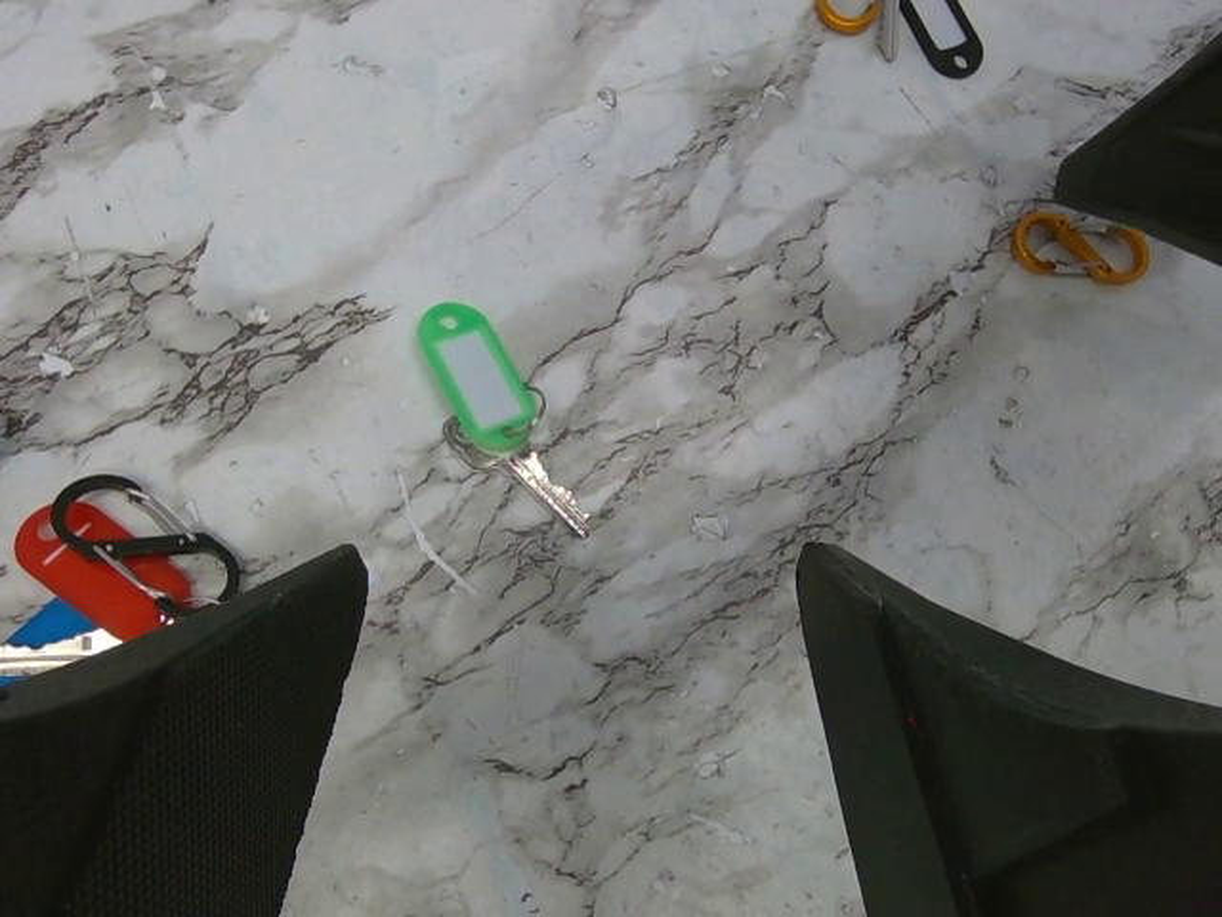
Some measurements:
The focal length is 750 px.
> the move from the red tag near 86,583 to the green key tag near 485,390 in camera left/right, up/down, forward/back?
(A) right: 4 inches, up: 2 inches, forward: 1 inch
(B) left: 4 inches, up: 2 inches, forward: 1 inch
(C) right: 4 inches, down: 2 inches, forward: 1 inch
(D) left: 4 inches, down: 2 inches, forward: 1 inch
(A) right: 4 inches, up: 2 inches, forward: 1 inch
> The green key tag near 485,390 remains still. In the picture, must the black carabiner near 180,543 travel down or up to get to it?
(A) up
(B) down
(A) up
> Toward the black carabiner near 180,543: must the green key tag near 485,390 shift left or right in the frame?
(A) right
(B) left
(B) left
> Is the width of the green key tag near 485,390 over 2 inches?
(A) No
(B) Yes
(A) No
